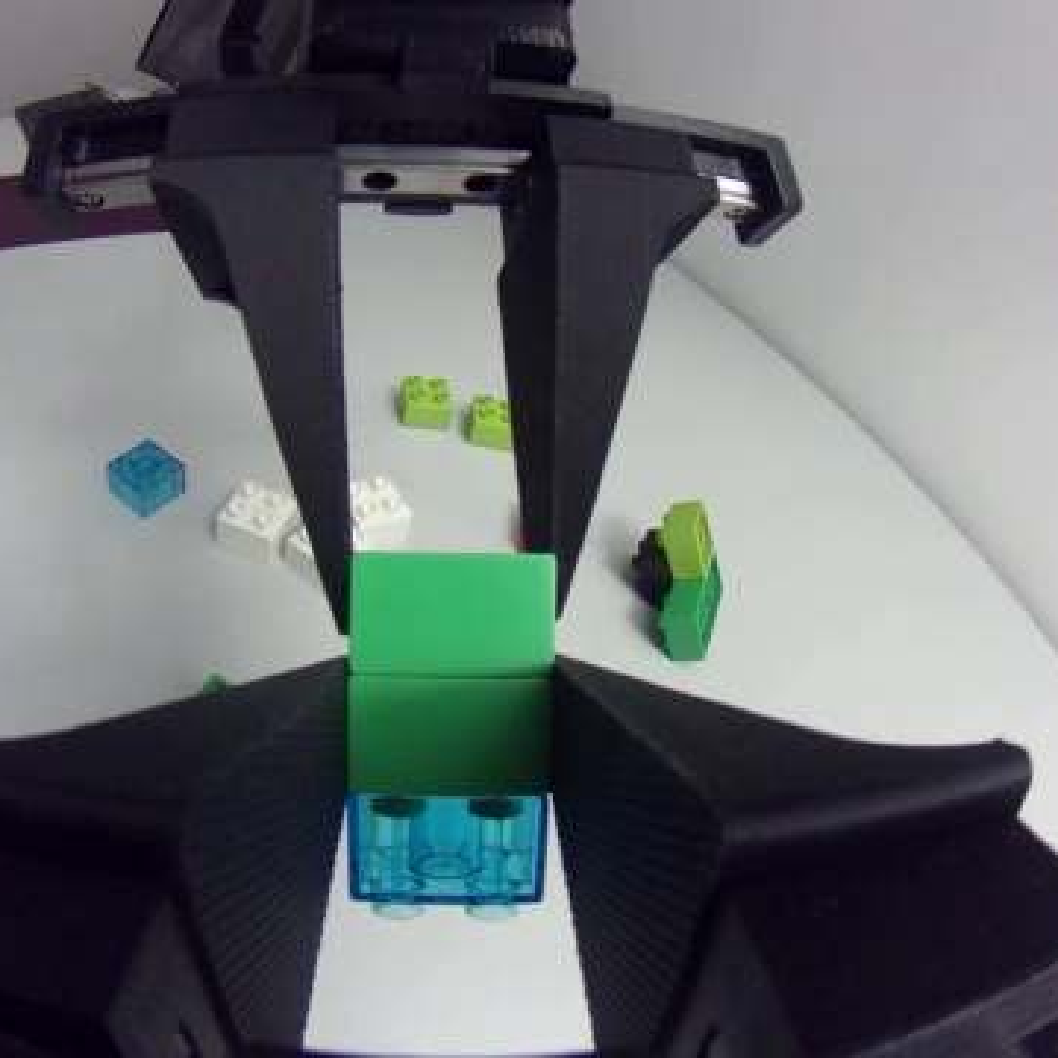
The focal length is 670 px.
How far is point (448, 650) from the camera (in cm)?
9.8
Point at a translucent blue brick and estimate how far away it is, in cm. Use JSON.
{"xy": [442, 850], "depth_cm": 9.2}
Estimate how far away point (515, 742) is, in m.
0.095
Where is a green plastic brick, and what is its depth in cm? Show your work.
Location: (448, 612)
Edges: (351, 614), (553, 614)
Apparent size = 553 - 351 = 202 px
Physical size ~ 3.1 cm
Depth = focal length * physical size / apparent size = 670 * 3.1 / 202 = 10.3 cm
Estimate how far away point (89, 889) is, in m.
0.032
